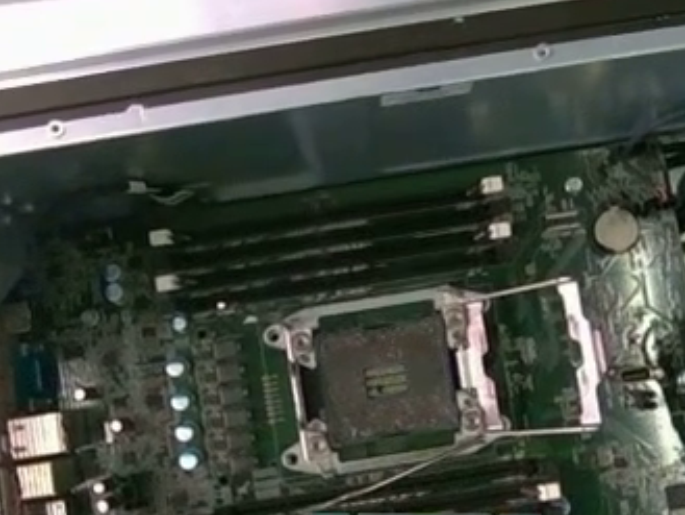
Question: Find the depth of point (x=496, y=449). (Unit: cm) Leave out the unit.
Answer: 36.3

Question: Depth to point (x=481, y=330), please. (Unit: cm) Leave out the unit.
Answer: 35.9

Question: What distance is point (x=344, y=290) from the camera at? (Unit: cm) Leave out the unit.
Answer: 37.4

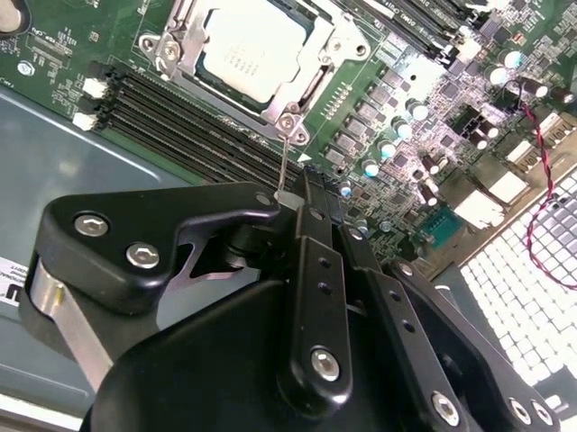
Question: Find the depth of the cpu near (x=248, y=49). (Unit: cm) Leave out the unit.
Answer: 17.6

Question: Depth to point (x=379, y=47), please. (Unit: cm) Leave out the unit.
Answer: 18.1

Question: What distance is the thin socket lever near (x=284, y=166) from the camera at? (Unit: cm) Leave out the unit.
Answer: 21.5

